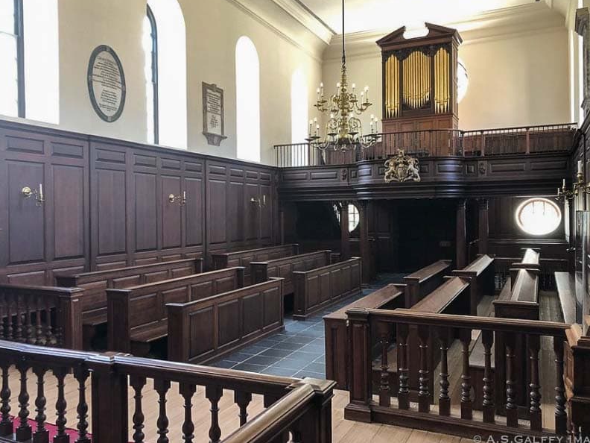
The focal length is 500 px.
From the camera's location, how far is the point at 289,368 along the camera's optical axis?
20.4 ft

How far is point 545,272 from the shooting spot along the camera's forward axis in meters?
11.7

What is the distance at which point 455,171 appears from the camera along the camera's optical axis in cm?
1229

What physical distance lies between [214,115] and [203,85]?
0.78 m

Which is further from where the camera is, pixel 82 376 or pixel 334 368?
pixel 334 368

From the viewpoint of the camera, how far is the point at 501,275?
13.1m

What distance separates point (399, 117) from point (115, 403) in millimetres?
13260

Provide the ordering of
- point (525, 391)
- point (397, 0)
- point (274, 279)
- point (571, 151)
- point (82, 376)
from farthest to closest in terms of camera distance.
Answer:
1. point (397, 0)
2. point (571, 151)
3. point (274, 279)
4. point (525, 391)
5. point (82, 376)

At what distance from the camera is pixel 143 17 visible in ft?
32.9

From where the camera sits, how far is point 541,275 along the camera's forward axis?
11.3 meters

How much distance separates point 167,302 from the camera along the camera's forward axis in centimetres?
695

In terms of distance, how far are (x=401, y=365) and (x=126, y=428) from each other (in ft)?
6.76

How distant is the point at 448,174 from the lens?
40.2ft

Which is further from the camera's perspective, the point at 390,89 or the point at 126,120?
the point at 390,89

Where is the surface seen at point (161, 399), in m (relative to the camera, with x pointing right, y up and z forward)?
(-0.76, -1.01, 2.86)

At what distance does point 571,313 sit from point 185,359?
13.4 feet

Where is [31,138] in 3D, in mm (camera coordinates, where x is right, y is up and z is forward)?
(-3966, 1251, 7548)

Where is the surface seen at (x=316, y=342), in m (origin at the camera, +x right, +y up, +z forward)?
(0.33, -1.81, 7.51)

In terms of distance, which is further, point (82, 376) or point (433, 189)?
point (433, 189)

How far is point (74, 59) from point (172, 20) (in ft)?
10.5

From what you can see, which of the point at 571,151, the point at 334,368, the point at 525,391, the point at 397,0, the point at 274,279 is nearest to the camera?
the point at 525,391

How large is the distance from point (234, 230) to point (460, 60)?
957 cm

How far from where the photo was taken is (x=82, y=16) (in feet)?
28.4
